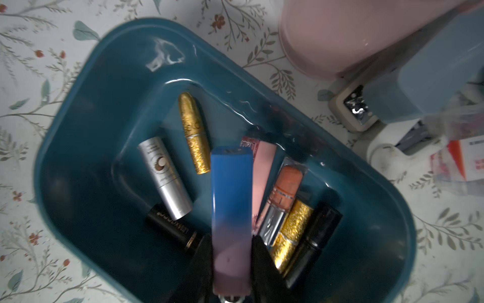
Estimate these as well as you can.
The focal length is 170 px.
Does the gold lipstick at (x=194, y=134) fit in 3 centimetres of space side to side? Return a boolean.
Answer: true
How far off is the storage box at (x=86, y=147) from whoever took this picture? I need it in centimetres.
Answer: 14.1
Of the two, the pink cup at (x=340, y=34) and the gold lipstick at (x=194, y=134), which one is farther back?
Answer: gold lipstick
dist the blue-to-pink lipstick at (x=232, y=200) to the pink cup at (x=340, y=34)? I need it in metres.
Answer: 0.113
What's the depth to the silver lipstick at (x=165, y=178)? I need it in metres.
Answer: 0.158
